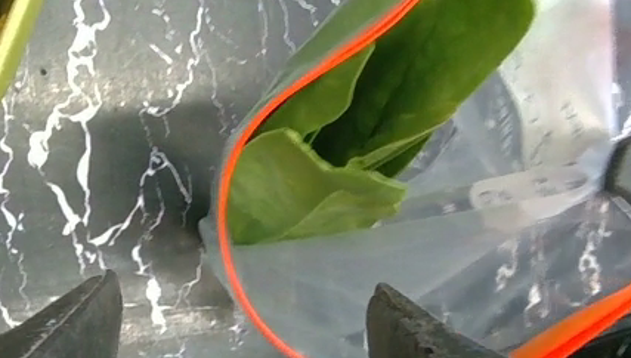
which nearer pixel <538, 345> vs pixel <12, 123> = pixel <538, 345>
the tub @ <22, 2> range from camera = 19.9 centimeters
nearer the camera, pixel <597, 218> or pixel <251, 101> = pixel <597, 218>
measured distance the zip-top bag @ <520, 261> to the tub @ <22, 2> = 17.3 centimeters
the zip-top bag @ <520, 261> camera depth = 18.9 centimeters
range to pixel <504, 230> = 18.9 centimeters
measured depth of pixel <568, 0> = 18.2 centimeters
